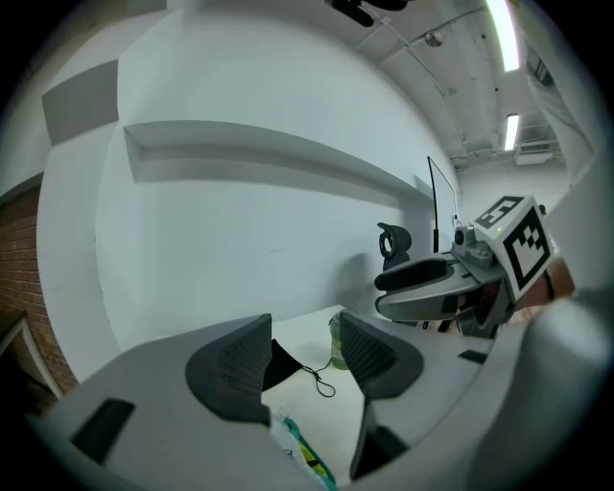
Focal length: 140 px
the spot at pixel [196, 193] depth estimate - 442 millimeters
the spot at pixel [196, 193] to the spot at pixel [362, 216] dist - 836 millimeters
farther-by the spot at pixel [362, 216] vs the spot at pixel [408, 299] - 714 millimeters
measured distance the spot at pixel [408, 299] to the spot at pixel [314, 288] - 590 millimeters
